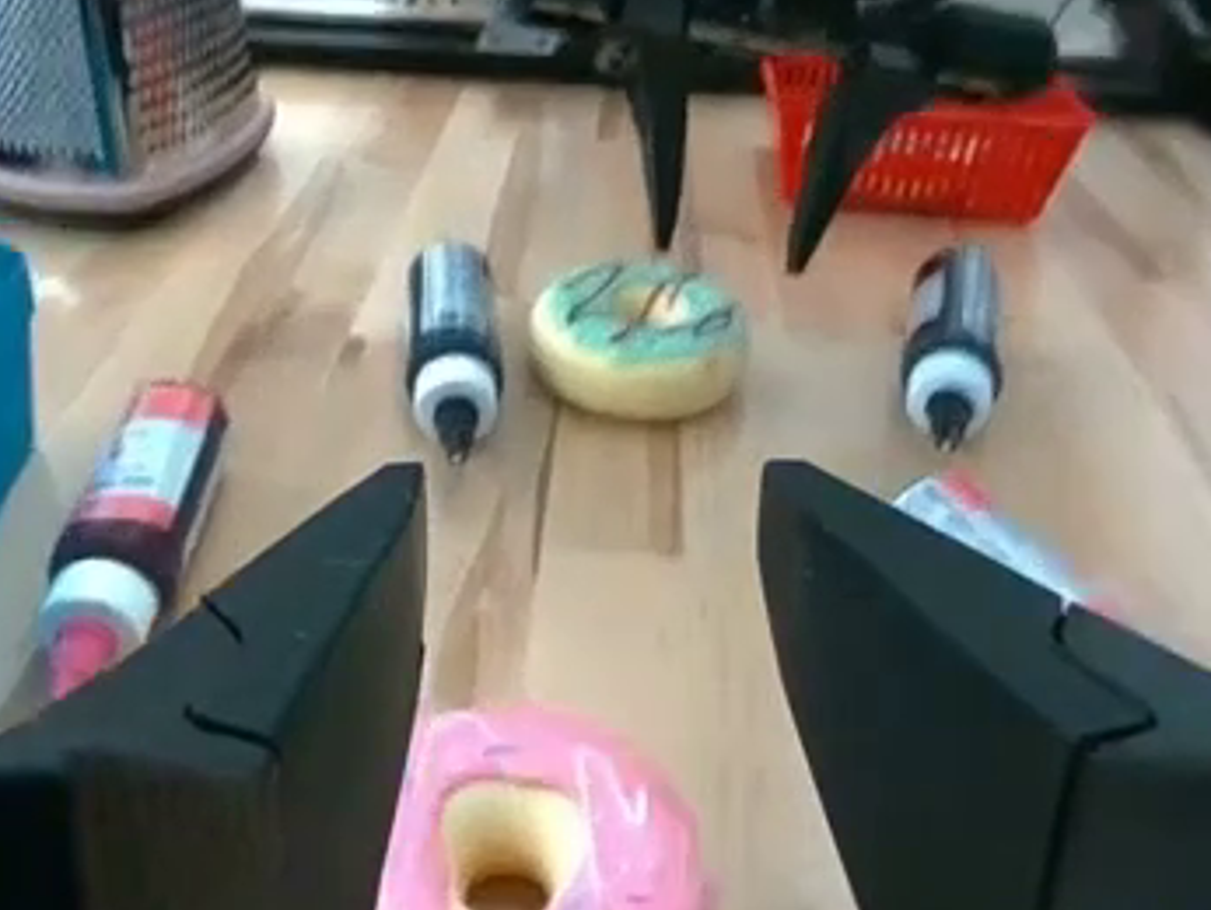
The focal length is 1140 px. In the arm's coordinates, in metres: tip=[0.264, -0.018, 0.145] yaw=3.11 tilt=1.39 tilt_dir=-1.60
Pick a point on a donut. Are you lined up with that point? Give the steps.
Donut: pixel (645, 337)
Where the gripper would land if lowered straight down: below the picture
Offset right in the picture ≈ 0.042 m
Offset up in the picture ≈ 0.257 m
Picture right, in the arm's axes = (cos(yaw), sin(yaw)) = (cos(3.11), sin(3.11)) = (-1.000, 0.032)
Picture up, in the arm's axes = (-sin(yaw), cos(yaw)) = (-0.032, -1.000)
Move = offset right × picture right + offset up × picture up = 0.042 × (-1.000, 0.032) + 0.257 × (-0.032, -1.000) = (-0.050, -0.256) m
Goal = tip + move = (0.264, -0.018) + (-0.050, -0.256) = (0.214, -0.274) m
Distance to move = √((-0.050)² + (-0.256)²) = 0.261 m
Lined up (within 0.02 m)? 0.261 ≥ 0.02, so no
